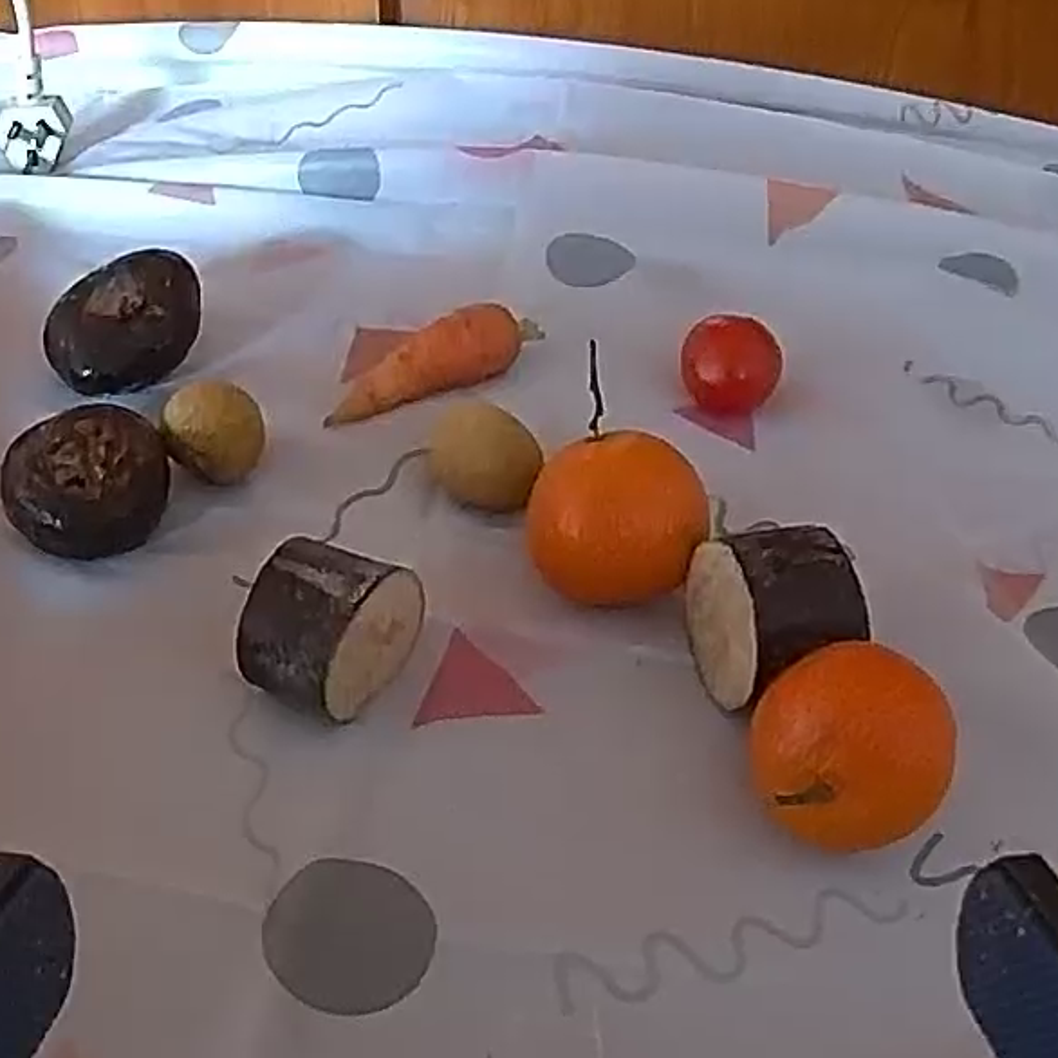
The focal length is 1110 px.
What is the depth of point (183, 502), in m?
0.27
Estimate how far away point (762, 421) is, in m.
0.31
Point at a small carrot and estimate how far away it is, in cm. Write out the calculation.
Position in the image: (481, 340)
Edge pixels: (351, 381), (534, 325)
Size in the image = sqrt((534 - 351)^2 + (381 - 325)^2) = 191 px
Physical size: about 5.5 cm
Depth = focal length * physical size / size in the image = 1110 * 5.5 / 191 = 32.0 cm
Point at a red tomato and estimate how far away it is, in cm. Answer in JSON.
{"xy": [732, 363], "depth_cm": 30.2}
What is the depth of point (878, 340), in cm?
34.2
